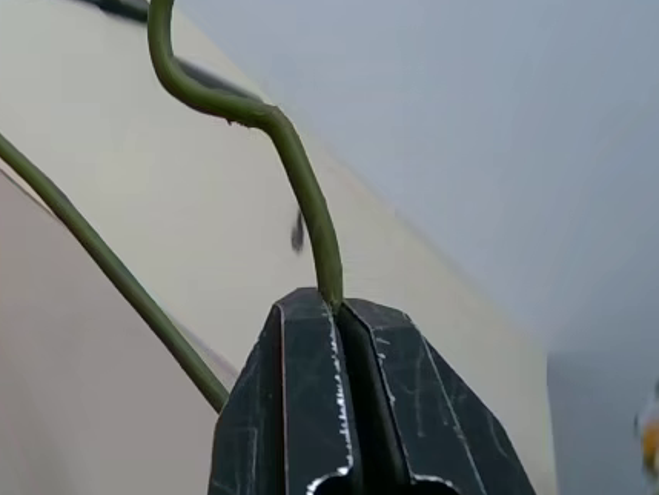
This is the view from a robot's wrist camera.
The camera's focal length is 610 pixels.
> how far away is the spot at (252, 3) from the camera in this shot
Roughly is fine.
The spot at (252, 3) is at a depth of 647 mm.
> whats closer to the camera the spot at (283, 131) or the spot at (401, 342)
Looking at the spot at (283, 131) and the spot at (401, 342), the camera sits closer to the spot at (401, 342).
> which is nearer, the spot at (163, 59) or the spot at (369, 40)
When the spot at (163, 59) and the spot at (369, 40) are compared by distance to the camera, the closer is the spot at (163, 59).
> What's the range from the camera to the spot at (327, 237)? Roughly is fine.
From where the picture was taken, the spot at (327, 237) is about 96 mm away.
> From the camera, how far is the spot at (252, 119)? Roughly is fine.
Seen from the camera, the spot at (252, 119) lies at a depth of 96 mm.
